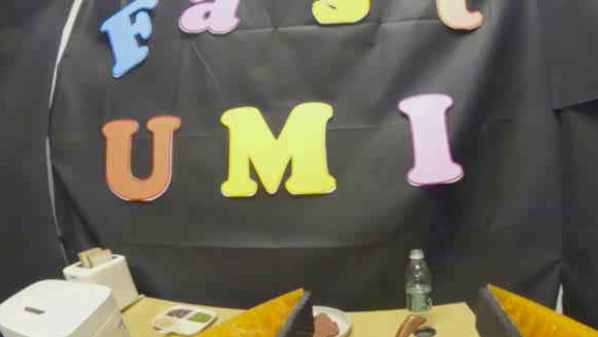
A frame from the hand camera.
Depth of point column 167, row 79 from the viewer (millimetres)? Looks like 1109 mm.
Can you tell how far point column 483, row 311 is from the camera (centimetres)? I'd estimate 12.5 cm.
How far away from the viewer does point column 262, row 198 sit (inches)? It's about 40.6 in away.
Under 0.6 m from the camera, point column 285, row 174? no
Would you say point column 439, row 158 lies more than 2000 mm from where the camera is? no
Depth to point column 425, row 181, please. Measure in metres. Its depth is about 0.967 m.
